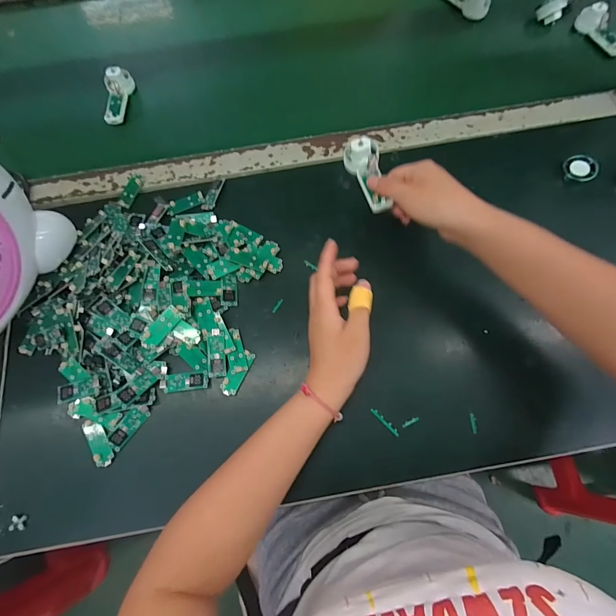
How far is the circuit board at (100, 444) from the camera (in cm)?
34.2
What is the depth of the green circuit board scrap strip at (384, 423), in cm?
34.2
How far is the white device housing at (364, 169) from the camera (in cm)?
35.8
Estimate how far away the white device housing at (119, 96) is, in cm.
47.4
